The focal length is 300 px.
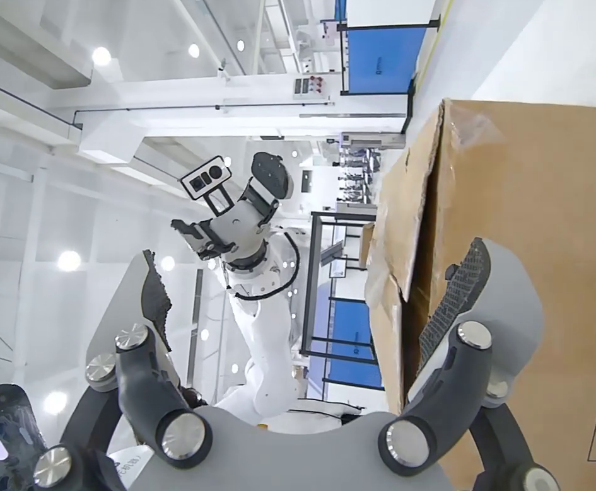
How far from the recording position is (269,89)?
3.86 m

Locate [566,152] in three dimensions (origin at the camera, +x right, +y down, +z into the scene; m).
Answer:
(0.152, -0.053, 0.157)

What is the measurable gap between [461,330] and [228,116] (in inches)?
165.12

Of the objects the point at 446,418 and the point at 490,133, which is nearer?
the point at 446,418

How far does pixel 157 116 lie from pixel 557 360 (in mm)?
4388

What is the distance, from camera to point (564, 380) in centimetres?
16.5

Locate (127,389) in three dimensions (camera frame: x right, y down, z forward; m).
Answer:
(-0.039, 0.033, 0.070)

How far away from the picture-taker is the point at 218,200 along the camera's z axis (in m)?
0.41

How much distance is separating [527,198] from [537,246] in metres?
0.03

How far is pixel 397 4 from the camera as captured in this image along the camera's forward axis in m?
3.03

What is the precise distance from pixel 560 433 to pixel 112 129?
14.913ft

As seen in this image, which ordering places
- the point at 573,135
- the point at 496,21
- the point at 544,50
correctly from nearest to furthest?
the point at 573,135 → the point at 544,50 → the point at 496,21

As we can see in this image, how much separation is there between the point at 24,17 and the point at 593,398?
457.8 cm

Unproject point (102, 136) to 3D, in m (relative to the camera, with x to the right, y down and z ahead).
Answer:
(-2.417, -1.326, 3.629)

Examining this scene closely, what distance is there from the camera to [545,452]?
0.17 m

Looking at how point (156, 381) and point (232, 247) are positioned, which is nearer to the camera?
point (156, 381)

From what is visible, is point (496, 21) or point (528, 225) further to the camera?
point (496, 21)

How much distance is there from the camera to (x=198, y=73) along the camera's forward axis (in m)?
4.54

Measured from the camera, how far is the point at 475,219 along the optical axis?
0.555ft

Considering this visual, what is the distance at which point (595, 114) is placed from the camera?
0.15 m

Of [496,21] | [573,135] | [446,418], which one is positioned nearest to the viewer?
[446,418]

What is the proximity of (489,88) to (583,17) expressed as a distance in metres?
0.23

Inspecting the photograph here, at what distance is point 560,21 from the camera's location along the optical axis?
0.27 meters
